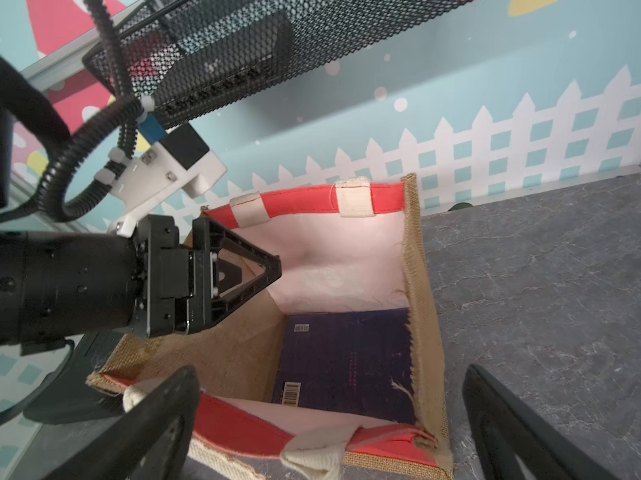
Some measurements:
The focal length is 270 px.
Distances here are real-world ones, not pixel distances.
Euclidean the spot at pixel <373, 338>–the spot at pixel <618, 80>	50 centimetres
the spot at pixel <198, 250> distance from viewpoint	19 centimetres
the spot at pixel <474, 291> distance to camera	40 centimetres
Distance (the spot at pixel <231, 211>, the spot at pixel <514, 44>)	44 centimetres
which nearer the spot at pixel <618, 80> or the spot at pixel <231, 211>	The spot at pixel <231, 211>
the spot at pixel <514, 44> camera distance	36 centimetres
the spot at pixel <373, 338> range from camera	38 centimetres
